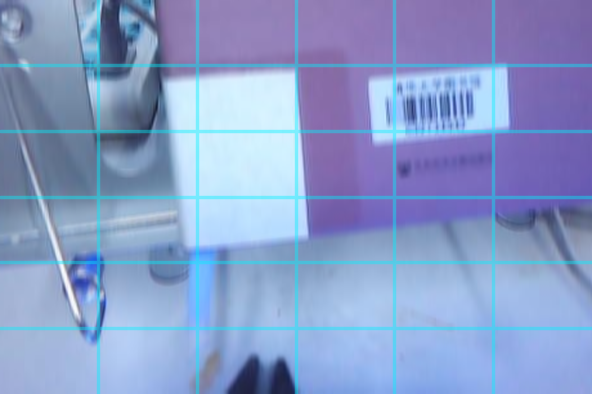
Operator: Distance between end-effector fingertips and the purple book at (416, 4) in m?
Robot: 0.101 metres
